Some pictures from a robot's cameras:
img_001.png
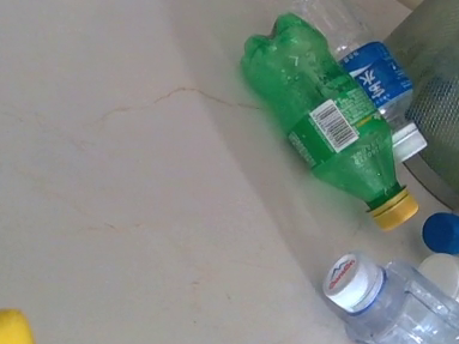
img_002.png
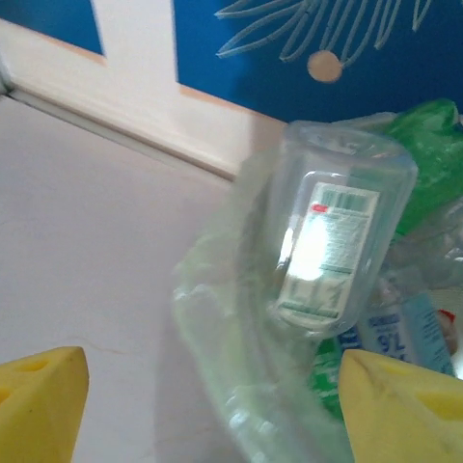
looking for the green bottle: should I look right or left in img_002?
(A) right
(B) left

(A) right

